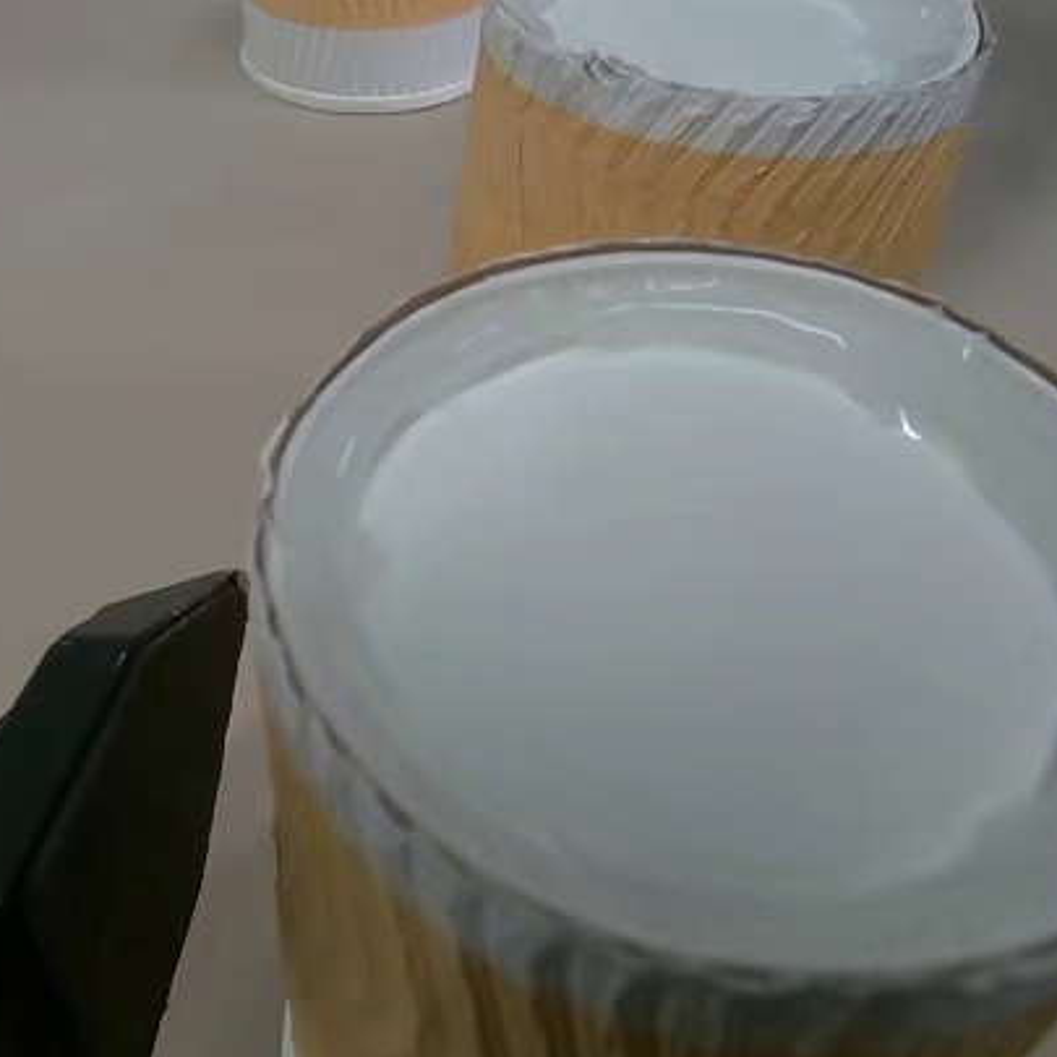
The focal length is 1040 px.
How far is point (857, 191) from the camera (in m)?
0.108
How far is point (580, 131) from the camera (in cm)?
10.8
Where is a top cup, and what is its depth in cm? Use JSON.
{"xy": [812, 137], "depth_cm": 10.2}
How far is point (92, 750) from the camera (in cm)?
6.5
